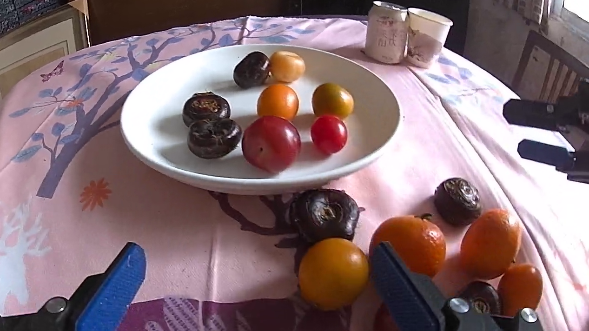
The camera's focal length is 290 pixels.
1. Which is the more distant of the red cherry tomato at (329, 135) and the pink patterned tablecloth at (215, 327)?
That would be the red cherry tomato.
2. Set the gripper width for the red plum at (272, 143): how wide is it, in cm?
3.9 centimeters, roughly.
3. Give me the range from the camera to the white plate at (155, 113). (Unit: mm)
That's 265 millimeters.
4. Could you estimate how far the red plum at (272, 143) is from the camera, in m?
It's roughly 0.186 meters from the lens.
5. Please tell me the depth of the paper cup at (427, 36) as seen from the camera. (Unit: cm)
Estimated at 33.4 centimeters.
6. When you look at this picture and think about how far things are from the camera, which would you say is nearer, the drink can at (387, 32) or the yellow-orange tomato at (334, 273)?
It's the yellow-orange tomato.
